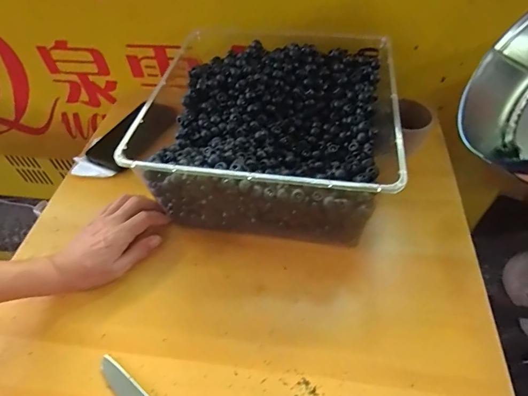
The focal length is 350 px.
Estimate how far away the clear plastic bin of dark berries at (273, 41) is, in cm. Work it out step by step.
Edge pixels: (114, 151), (404, 149)
Real size ≈ 40.5 cm
Size in the image = √((404 - 114)² + (151 - 149)²) = 290 px
Depth = focal length · real size / size in the image = 350 · 40.5 / 290 = 48.9 cm
